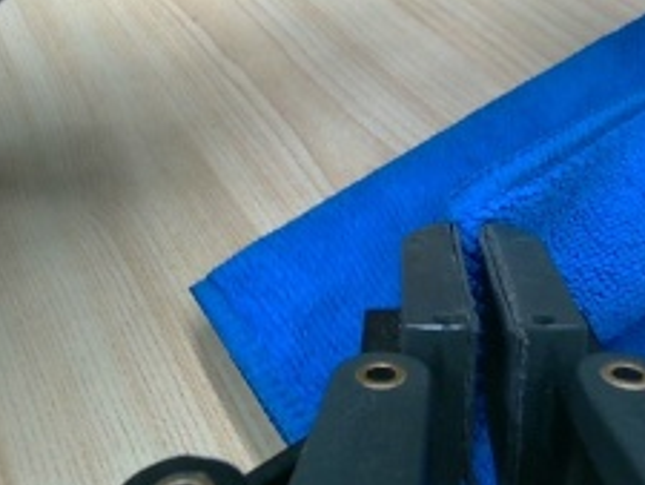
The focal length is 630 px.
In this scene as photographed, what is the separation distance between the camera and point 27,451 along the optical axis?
0.541 feet

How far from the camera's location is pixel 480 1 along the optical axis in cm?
23.6

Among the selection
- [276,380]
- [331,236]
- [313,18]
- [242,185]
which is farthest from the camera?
[313,18]

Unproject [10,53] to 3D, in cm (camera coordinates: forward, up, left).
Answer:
(26.9, 7.6, 12.4)

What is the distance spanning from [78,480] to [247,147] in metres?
0.11

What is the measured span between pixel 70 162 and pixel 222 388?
0.349ft

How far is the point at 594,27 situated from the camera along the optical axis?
0.22 metres

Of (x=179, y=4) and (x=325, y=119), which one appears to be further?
(x=179, y=4)

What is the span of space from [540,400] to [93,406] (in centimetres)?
12.8

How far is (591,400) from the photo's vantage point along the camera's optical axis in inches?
2.46

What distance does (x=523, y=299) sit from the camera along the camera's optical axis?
79 mm

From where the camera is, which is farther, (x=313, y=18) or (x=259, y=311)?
(x=313, y=18)

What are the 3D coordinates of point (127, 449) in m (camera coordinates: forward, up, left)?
(0.159, -0.050, 0.046)

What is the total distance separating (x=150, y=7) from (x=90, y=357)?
160 millimetres

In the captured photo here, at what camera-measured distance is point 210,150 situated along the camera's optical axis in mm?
214

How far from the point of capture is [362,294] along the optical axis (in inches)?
6.34

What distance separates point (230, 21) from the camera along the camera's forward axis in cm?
25.6

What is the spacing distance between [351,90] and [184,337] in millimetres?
102

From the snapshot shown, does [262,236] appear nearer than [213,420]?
No

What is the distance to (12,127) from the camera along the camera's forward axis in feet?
0.79

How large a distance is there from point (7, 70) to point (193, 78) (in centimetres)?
7.9

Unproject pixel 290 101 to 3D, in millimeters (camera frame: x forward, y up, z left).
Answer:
(221, 49, 10)

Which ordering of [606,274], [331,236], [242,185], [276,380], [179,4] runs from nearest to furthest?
[606,274]
[276,380]
[331,236]
[242,185]
[179,4]
